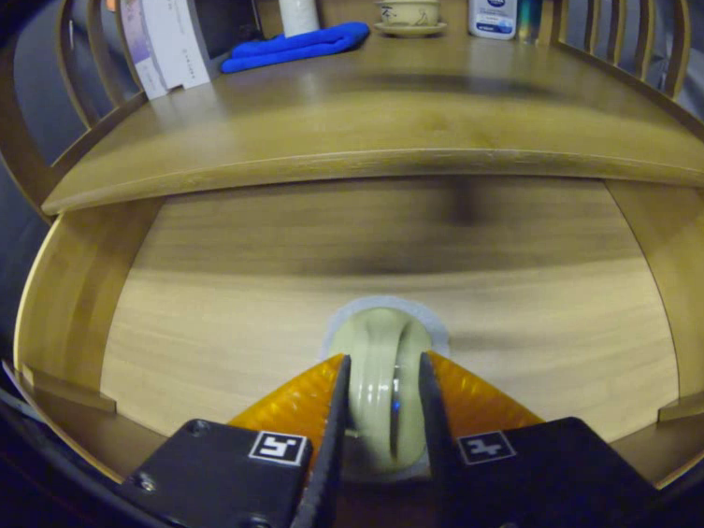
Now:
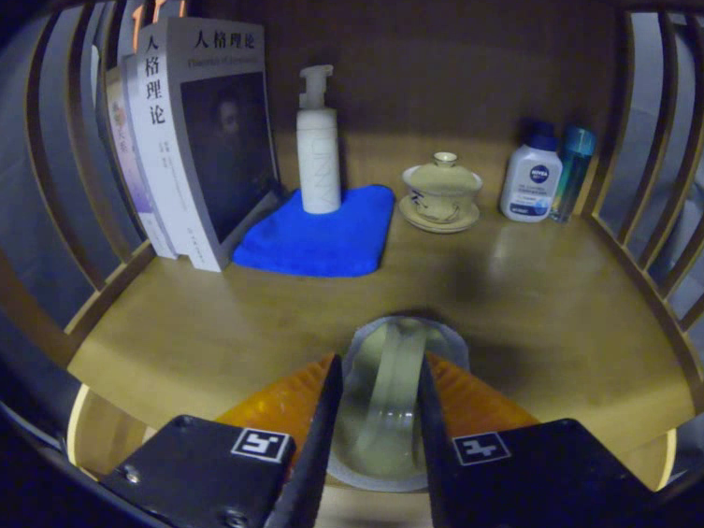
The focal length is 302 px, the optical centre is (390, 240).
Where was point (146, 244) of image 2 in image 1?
[139, 93]
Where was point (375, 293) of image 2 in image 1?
[355, 59]
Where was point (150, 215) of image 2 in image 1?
[146, 61]
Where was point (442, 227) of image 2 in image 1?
[413, 29]
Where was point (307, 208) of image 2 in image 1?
[289, 35]
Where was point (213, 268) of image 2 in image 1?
[204, 81]
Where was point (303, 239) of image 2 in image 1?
[288, 43]
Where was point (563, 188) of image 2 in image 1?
[525, 20]
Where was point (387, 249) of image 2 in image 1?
[365, 48]
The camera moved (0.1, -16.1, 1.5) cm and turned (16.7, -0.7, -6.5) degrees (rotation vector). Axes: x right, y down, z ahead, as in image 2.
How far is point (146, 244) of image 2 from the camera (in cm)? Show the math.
In image 1: (139, 93)
Lens distortion: too large to triangulate
Depth ≈ 25.0 cm
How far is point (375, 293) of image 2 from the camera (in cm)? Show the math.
In image 1: (355, 59)
Lens distortion: too large to triangulate
Depth ≈ 23.9 cm
